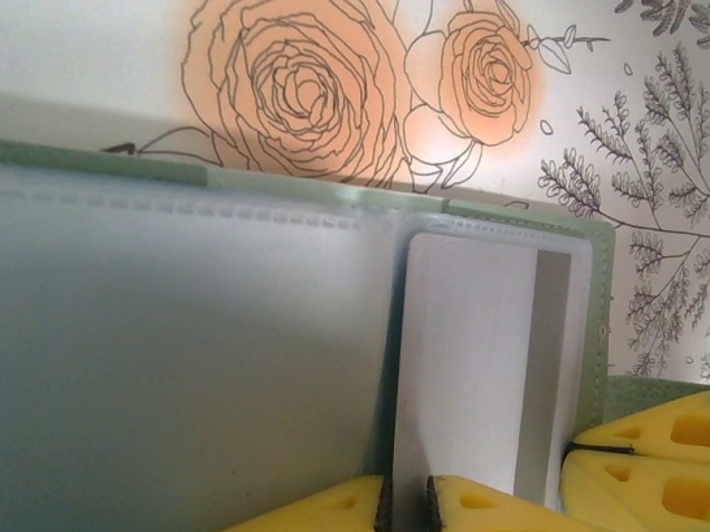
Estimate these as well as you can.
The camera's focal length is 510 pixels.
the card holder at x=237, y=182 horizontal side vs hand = left
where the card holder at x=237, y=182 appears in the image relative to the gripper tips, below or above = above
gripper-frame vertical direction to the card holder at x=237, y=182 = up
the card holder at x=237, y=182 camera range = 7 cm
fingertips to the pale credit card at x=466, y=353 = 3 cm
